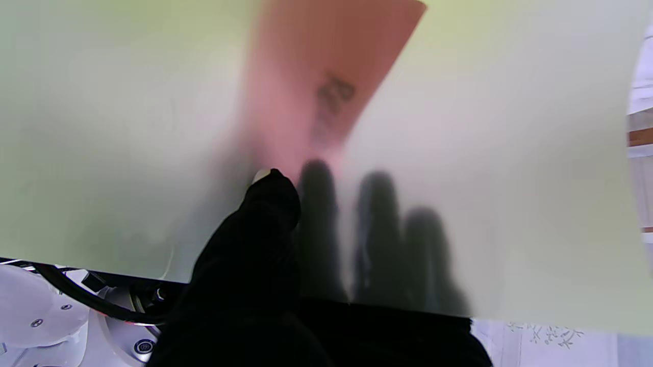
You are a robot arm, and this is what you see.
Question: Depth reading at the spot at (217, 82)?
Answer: 12.0 centimeters.

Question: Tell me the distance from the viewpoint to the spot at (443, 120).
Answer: I'd estimate 11.5 centimeters.

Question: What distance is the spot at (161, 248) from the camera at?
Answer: Its depth is about 12.5 centimeters.

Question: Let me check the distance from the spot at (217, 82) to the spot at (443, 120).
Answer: Just about 9.7 centimeters.

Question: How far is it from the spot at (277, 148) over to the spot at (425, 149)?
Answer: Approximately 6.2 centimeters.

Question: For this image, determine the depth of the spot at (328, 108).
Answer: Looks like 12.1 centimeters.

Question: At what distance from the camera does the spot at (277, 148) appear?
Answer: Somewhere near 12.3 centimeters.

